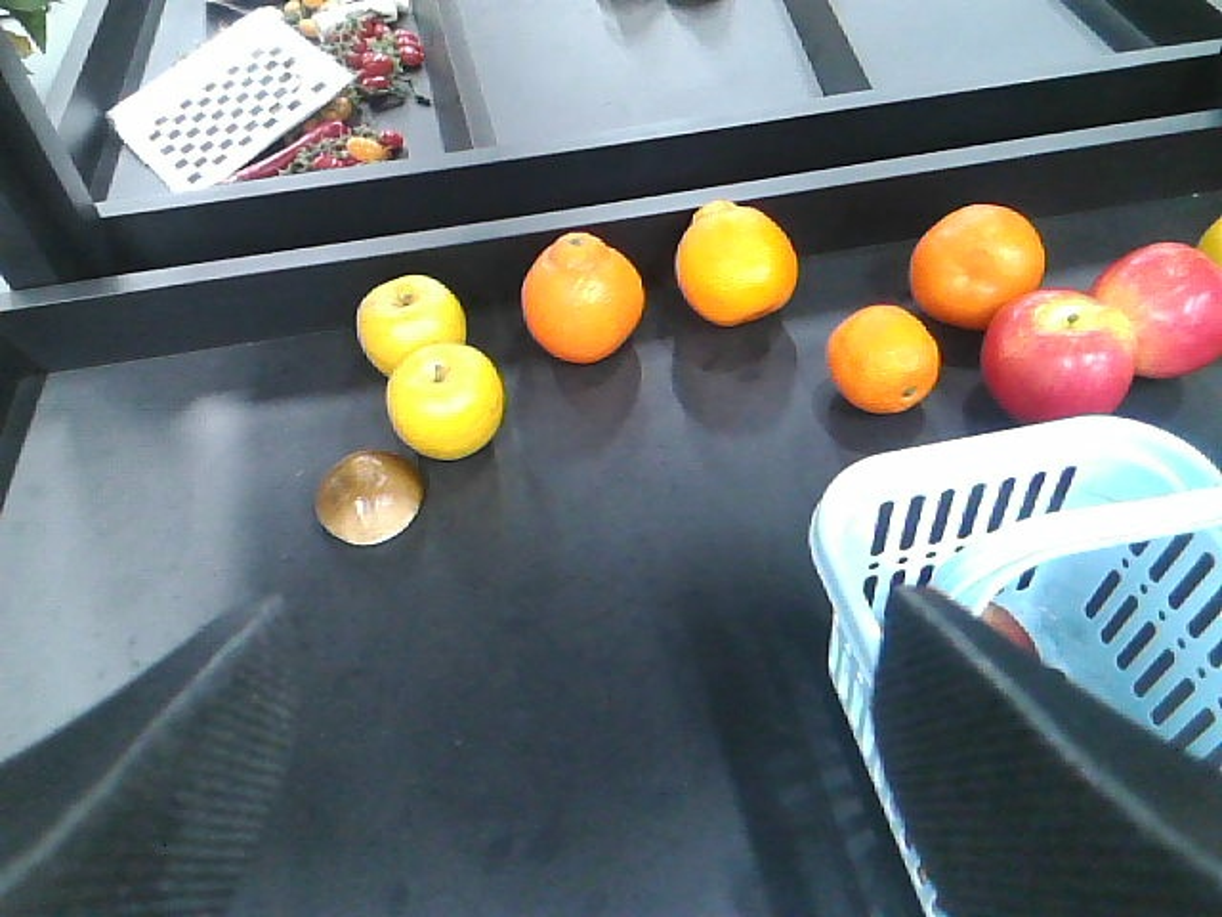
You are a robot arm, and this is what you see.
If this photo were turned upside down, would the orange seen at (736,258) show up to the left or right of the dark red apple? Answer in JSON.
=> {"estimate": "right"}
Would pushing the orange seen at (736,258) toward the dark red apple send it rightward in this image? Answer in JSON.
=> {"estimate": "yes"}
